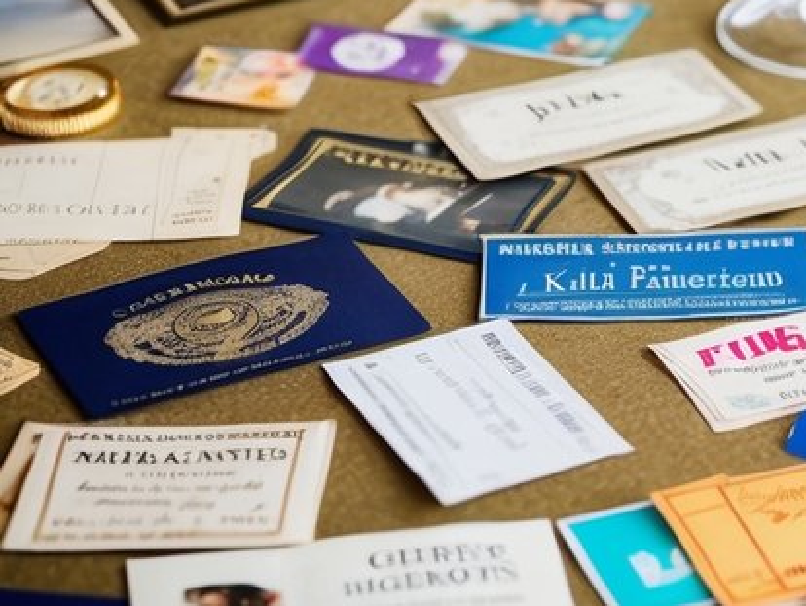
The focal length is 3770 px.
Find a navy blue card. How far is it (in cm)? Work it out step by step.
Position in the image: (217, 322)
Opposite edges: (41, 355), (402, 293)
Size in the image = sqrt((402 - 41)^2 + (355 - 293)^2) = 366 px
True size ≈ 8.6 cm
Depth = focal length * true size / size in the image = 3770 * 8.6 / 366 = 88.6 cm
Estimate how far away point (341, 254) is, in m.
0.910
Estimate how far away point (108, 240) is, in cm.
91.8
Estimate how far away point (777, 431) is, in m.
0.853
